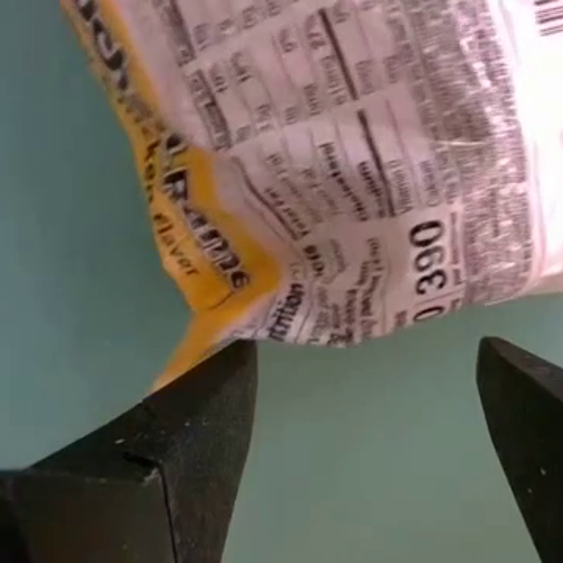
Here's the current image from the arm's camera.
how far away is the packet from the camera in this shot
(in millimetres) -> 76
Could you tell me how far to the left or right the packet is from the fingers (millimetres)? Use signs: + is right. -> +2
